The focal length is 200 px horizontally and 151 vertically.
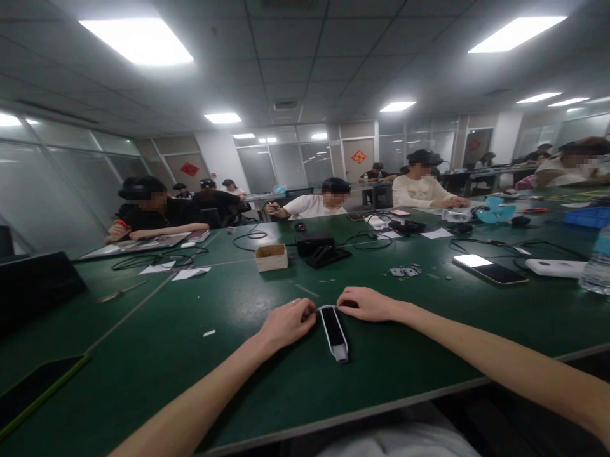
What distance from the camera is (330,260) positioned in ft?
2.17

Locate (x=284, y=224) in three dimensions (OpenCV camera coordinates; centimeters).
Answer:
(-12.7, -3.1, 132.7)

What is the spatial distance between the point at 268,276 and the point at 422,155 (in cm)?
148.4

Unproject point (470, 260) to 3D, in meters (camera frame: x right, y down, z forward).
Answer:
(0.477, 0.122, 0.536)

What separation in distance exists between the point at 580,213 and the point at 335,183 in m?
1.10

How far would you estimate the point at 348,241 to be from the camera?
859 millimetres

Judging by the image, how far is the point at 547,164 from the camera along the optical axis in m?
1.58

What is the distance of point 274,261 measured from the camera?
0.65m

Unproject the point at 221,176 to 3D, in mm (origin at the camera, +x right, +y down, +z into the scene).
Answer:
(-2361, -1985, 6076)

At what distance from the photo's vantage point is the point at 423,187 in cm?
152.7

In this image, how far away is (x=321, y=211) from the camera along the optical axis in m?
1.44

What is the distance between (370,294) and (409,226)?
633 mm

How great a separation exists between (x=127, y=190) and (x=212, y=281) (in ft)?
3.35

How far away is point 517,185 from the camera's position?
6.236 ft

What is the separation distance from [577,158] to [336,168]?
14.894ft

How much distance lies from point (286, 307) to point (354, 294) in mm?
137

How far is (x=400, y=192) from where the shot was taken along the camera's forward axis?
1526 millimetres

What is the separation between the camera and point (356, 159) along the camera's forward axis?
5802 mm
